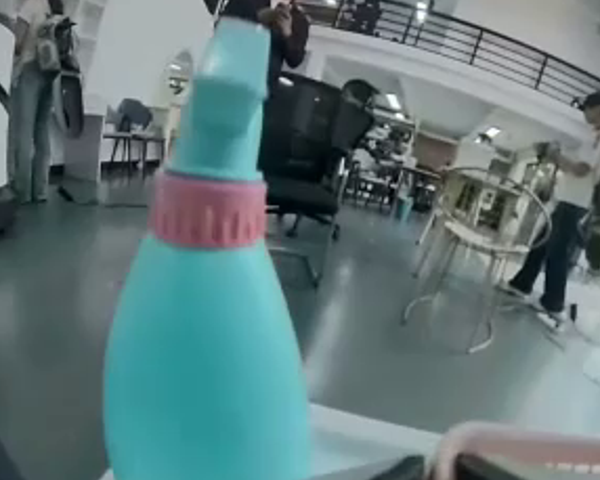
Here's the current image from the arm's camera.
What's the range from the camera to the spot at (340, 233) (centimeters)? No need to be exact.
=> 269 centimeters
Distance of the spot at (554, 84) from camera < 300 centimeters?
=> no
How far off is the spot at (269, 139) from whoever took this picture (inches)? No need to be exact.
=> 67 inches
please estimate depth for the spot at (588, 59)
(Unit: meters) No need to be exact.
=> 3.86 meters
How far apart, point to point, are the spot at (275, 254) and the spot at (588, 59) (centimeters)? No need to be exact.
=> 637 centimeters
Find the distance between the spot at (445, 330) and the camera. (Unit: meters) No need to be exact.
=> 1.31 meters
